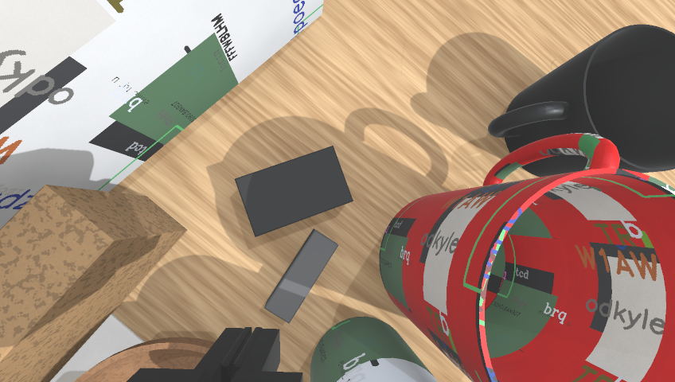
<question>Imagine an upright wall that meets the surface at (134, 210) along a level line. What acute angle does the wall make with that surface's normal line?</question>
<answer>About 90°</answer>
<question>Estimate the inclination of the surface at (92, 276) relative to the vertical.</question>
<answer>About 0°</answer>
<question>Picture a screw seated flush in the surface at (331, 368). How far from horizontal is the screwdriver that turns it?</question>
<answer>About 0°</answer>
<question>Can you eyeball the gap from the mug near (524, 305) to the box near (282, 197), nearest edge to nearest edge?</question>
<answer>About 3.3 cm</answer>
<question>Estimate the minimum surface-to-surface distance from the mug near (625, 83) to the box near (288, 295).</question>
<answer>About 12.0 cm</answer>
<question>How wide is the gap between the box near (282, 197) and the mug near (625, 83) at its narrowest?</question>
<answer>About 9.7 cm</answer>
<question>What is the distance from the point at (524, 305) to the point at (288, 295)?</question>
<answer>About 14.5 cm</answer>
